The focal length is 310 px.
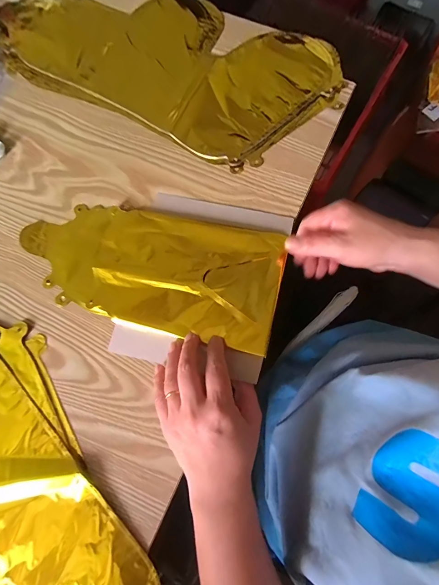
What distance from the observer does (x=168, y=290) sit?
343mm

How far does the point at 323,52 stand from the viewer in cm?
42.0

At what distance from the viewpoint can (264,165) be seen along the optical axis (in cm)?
38.6

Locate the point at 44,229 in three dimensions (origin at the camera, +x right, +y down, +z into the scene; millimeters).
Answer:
(-201, -70, 389)

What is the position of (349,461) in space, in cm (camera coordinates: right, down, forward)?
(10.9, 14.2, 24.0)

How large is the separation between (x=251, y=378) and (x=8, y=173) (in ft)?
1.257

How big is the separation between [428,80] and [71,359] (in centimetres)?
89.4

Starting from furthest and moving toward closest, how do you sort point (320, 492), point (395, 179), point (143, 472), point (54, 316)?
point (395, 179)
point (54, 316)
point (143, 472)
point (320, 492)

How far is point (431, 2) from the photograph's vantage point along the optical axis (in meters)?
1.297

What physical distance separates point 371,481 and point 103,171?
423mm

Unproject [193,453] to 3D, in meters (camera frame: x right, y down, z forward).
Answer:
(-0.021, 0.137, 0.255)

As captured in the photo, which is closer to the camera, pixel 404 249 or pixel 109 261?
pixel 404 249

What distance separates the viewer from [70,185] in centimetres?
40.3

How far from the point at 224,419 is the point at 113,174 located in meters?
0.319

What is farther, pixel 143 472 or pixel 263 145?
pixel 263 145

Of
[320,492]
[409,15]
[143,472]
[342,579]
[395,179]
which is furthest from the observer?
[409,15]

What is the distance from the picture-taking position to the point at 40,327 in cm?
35.5

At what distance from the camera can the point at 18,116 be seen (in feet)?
1.447

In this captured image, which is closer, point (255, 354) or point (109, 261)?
point (255, 354)

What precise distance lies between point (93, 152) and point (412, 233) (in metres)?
0.377

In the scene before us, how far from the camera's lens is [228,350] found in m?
0.312

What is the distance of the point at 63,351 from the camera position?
34.3 cm

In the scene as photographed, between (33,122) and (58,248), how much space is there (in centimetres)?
18.0
